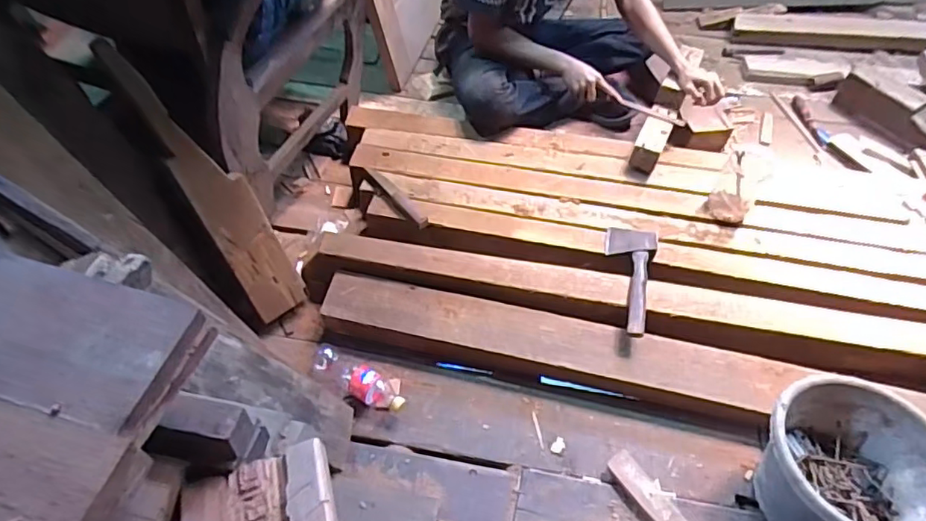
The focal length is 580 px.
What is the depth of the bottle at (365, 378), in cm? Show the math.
Edge pixels: (314, 360), (405, 402)
True size ~ 19.6 cm
Apparent size = sqrt((405 - 314)**2 + (402 - 360)**2) = 100 px
Distance = focal length * true size / apparent size = 580 * 19.6 / 100 = 113.7 cm
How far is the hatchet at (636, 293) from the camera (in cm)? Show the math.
Edge pixels: (643, 230), (629, 335)
True size ~ 21.9 cm
Apparent size = sqrt((643 - 629)**2 + (335 - 230)**2) = 106 px
Distance = focal length * true size / apparent size = 580 * 21.9 / 106 = 119.8 cm
